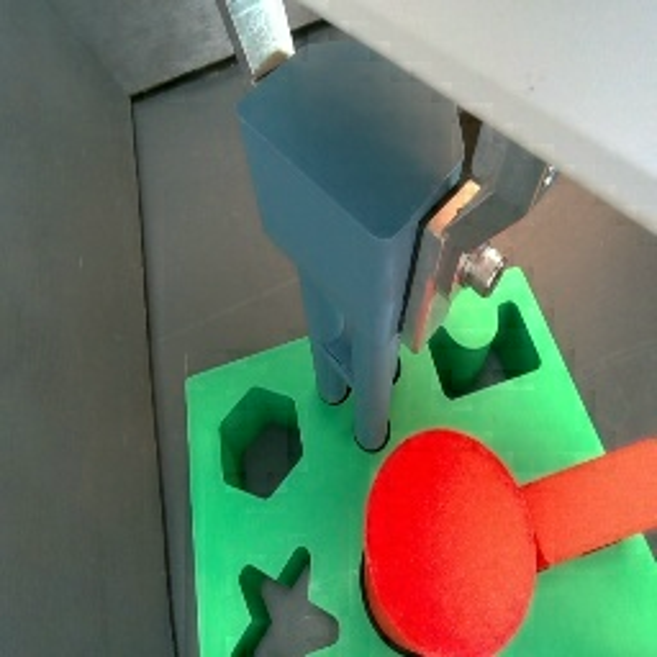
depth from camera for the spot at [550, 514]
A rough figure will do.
Approx. 163 mm

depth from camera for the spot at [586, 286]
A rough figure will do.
Approx. 314 mm

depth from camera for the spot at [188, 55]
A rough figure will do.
Approx. 452 mm

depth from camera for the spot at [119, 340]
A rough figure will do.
Approx. 308 mm

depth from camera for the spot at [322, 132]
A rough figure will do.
Approx. 135 mm

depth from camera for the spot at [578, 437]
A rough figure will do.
Approx. 223 mm

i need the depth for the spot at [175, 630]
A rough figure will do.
Approx. 251 mm

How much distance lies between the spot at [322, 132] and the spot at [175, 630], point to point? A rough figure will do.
Approx. 242 mm

